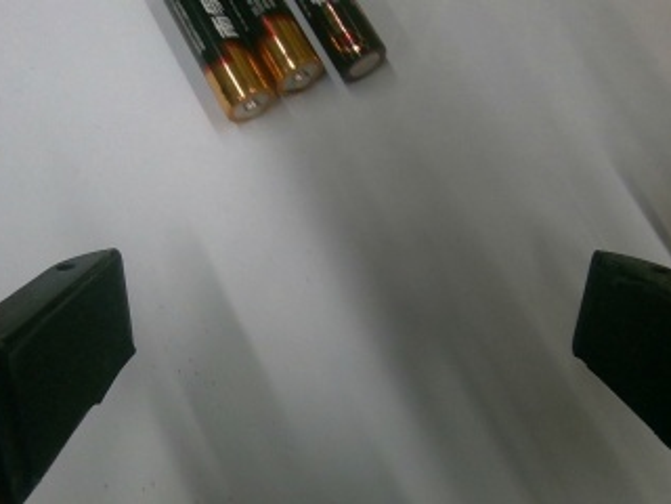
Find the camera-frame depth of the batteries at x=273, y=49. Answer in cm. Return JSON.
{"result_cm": 11.8}

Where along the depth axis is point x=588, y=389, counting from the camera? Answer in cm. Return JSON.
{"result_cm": 12.2}

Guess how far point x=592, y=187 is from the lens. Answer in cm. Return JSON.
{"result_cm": 13.1}

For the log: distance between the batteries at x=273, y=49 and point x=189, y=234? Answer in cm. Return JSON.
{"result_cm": 5.3}

